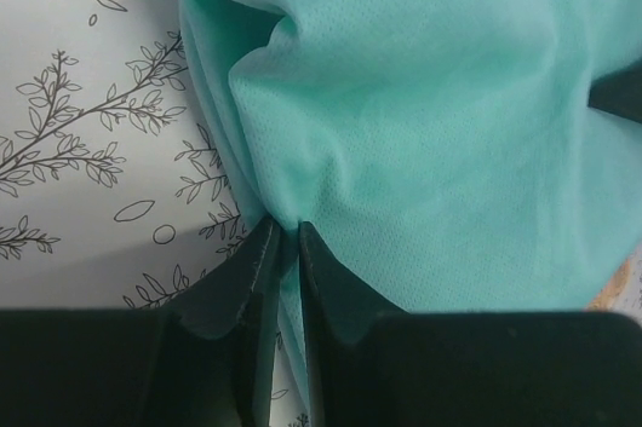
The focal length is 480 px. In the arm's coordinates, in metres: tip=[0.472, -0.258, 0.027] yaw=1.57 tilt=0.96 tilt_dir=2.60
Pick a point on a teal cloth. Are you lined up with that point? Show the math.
Teal cloth: pixel (399, 48)
Where the gripper would land, going straight down: (286, 228)
Offset right in the image ≈ 0.019 m
Offset up in the image ≈ 0.054 m
Image right, in the arm's axes = (cos(yaw), sin(yaw)) = (cos(1.57), sin(1.57)) = (0.001, 1.000)
Image up, in the arm's axes = (-sin(yaw), cos(yaw)) = (-1.000, 0.001)
Move = offset right × image right + offset up × image up = 0.019 × (0.001, 1.000) + 0.054 × (-1.000, 0.001) = (-0.054, 0.019) m
Target = tip + move = (0.472, -0.258) + (-0.054, 0.019) = (0.418, -0.239) m
Distance to move = √((-0.054)² + 0.019²) = 0.057 m
Lined up (within 0.02 m)? 0.057 ≥ 0.02, so no
